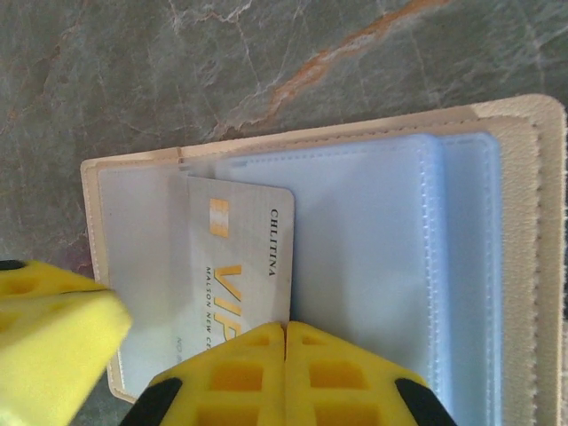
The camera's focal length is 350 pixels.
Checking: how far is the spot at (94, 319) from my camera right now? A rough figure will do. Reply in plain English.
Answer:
That's 10 cm.
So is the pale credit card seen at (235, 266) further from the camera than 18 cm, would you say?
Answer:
nope
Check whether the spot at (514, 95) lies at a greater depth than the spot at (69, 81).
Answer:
nope
